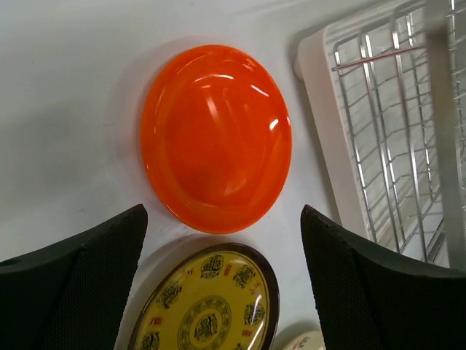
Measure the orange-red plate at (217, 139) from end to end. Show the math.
Actual size: about 14.7 cm
Edges: (216, 44), (216, 233)
Apparent size = 233 - 44 = 189 px
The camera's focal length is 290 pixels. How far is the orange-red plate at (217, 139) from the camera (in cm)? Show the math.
Distance from the camera = focal length * actual size / apparent size = 290 * 14.7 / 189 = 22.6 cm
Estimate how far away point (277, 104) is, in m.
0.269
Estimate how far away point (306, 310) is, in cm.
33.8
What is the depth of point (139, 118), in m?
0.202
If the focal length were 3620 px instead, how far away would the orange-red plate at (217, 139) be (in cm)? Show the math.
Distance from the camera = focal length * actual size / apparent size = 3620 * 14.7 / 189 = 281.6 cm
